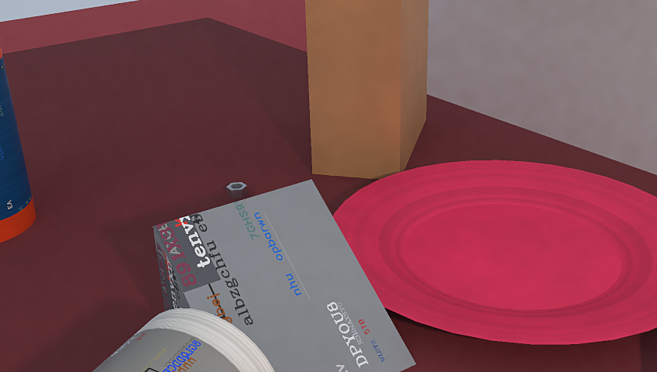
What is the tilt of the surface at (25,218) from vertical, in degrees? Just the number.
0
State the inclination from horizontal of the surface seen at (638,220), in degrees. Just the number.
13
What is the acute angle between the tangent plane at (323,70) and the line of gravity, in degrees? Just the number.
0
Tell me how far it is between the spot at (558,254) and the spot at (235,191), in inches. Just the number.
8.9
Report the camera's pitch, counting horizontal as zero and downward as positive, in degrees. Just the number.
25
